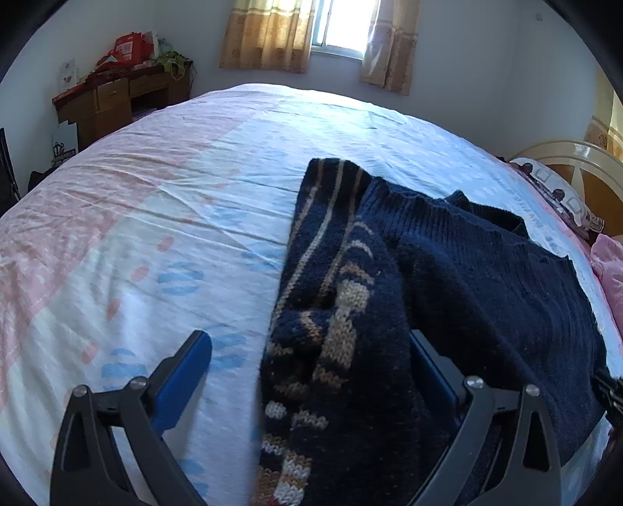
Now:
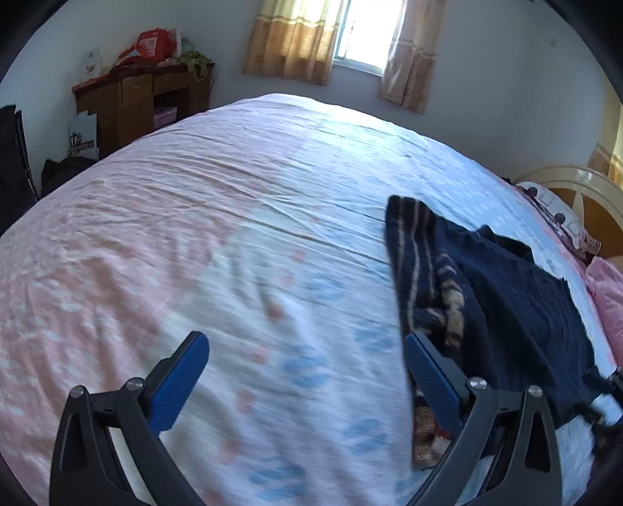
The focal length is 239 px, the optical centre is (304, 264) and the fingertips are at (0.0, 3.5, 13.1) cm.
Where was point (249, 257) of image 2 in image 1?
[116, 249]
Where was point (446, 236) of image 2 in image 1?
[382, 202]
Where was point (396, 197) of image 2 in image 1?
[316, 161]
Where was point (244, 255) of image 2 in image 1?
[112, 247]
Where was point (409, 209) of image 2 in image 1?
[330, 172]
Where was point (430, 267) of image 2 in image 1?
[342, 244]
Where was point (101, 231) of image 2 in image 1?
[23, 237]
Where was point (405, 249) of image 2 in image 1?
[303, 223]
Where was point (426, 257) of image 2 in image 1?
[341, 232]
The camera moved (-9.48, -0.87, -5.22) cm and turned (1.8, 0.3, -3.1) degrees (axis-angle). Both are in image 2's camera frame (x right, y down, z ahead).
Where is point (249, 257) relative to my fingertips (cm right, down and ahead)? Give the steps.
Same point in image 1: (116, 249)
Lens distortion: too large to triangulate
Depth by eye ≈ 18.8 cm
Right of the camera = (x - centre x) * depth / focal length = (249 - 304) * 18.8 / 239 = -4.3 cm
Down from the camera = (y - centre y) * depth / focal length = (257 - 264) * 18.8 / 239 = -0.6 cm
From the fingertips = (right, down, depth) - fingertips = (-4.3, -0.6, 18.8) - (0.0, 3.5, 13.1) = (-4.3, -4.1, 5.7) cm
Between the fingers? no
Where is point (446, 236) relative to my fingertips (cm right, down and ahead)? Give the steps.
Same point in image 1: (382, 202)
Lens distortion: too large to triangulate
Depth by eye ≈ 23.6 cm
Right of the camera ≈ 16.2 cm
Down from the camera ≈ -3.2 cm
From the fingertips = (right, down, depth) - fingertips = (16.2, -3.2, 23.6) - (0.0, 3.5, 13.1) = (16.2, -6.7, 10.5) cm
Between the fingers? no
